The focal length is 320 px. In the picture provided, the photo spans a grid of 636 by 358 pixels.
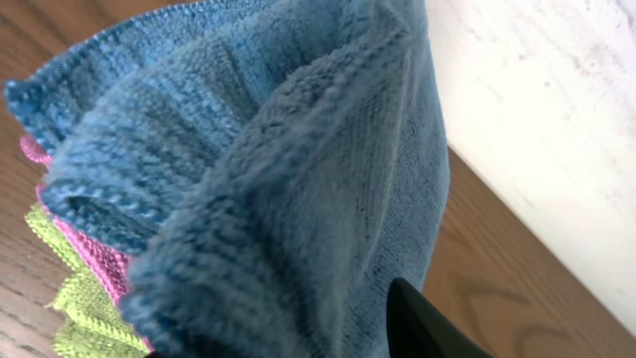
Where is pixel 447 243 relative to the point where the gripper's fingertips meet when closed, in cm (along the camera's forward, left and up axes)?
(20.6, -12.1, -2.5)

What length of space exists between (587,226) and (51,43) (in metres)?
0.467

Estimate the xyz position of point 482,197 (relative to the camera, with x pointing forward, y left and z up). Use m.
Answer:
(0.329, -0.166, -0.018)

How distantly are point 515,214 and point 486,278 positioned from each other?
83 mm

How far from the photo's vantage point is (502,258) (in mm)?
332

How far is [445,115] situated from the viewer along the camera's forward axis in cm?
31.5

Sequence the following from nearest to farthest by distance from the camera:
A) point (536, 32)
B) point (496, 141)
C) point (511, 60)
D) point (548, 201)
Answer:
point (536, 32)
point (511, 60)
point (496, 141)
point (548, 201)

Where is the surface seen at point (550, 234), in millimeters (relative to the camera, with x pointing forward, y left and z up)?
(366, -263, -62)

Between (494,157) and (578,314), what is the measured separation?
0.234 metres

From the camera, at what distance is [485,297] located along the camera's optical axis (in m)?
0.315

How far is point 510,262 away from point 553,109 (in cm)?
16.7

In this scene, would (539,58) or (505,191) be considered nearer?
(539,58)

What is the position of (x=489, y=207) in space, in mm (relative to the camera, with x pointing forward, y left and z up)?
(331, -175, -28)

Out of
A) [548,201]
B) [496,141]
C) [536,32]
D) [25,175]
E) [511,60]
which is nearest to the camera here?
[25,175]

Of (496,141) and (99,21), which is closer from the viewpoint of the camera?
(99,21)

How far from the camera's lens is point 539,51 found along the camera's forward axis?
22.2 centimetres

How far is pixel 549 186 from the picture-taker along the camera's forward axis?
31.3 centimetres

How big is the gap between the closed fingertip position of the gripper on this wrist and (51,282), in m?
0.167

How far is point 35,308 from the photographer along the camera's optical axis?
17.0 centimetres

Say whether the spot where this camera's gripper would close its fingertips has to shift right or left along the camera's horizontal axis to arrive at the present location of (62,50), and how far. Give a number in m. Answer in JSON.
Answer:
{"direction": "left", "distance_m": 0.147}

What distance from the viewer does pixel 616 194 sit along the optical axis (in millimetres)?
275

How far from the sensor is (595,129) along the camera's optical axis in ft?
0.790

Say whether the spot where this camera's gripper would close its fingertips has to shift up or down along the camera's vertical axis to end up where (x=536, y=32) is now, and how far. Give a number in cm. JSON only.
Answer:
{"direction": "up", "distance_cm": 13.3}

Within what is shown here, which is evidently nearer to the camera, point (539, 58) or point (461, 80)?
point (539, 58)

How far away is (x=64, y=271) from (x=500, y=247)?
364 mm

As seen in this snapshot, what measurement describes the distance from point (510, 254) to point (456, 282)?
0.083m

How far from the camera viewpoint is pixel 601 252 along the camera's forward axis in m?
0.345
